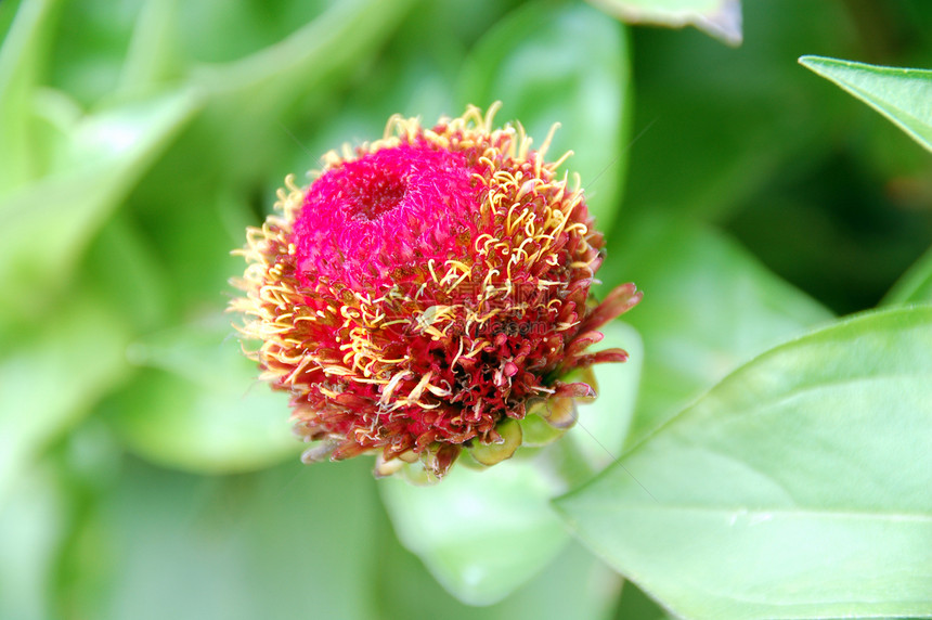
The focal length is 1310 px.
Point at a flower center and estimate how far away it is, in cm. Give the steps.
Pixel: (385, 216)
Endpoints: (298, 250), (471, 179)
Size in pixels = √((471 - 298)² + (250 - 179)²) = 187 px
Physical size ≈ 1.4 cm
Distance from the camera = focal length · physical size / size in pixels = 1310 · 1.4 / 187 = 9.8 cm
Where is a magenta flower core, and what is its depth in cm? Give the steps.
Pixel: (427, 297)
Endpoints: (258, 359), (599, 235)
Size in pixels = √((599 - 258)² + (359 - 235)²) = 363 px
Physical size ≈ 2.7 cm
Distance from the camera = focal length · physical size / size in pixels = 1310 · 2.7 / 363 = 9.7 cm
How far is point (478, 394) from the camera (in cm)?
9.7
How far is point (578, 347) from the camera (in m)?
0.100
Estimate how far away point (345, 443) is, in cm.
10.1
